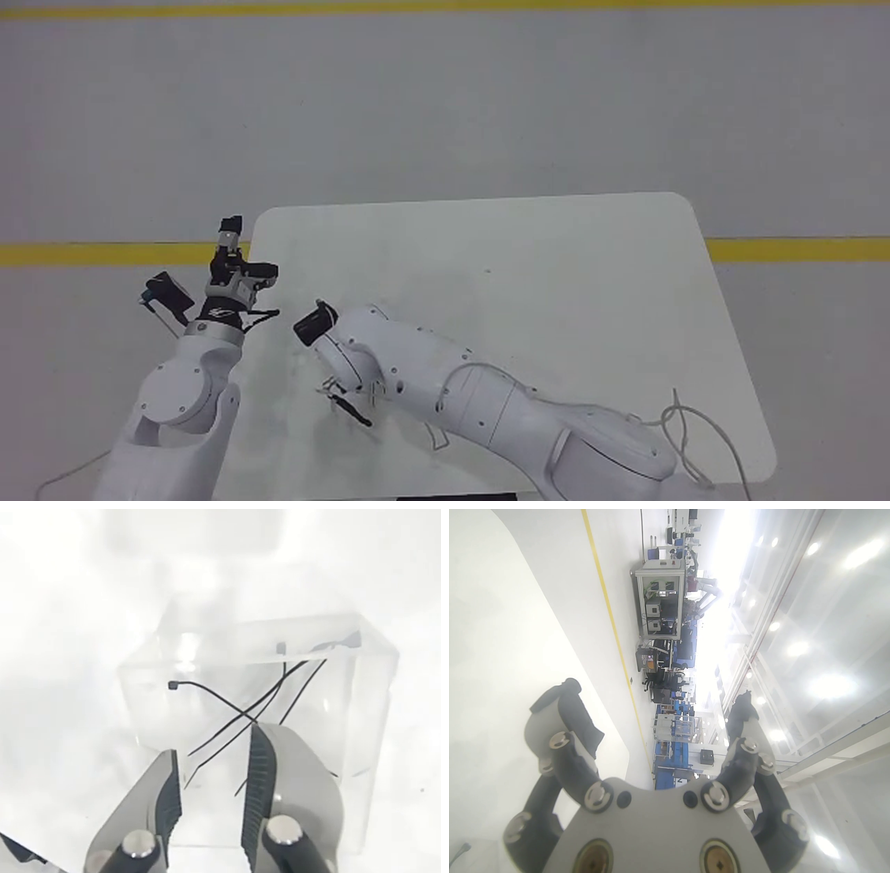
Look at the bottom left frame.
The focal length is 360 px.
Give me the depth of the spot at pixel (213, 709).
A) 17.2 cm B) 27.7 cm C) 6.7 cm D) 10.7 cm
A
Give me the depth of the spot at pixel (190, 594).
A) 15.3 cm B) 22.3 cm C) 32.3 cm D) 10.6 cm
A
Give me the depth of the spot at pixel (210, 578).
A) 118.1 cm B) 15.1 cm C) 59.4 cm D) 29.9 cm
B
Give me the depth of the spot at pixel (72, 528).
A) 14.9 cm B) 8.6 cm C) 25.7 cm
A
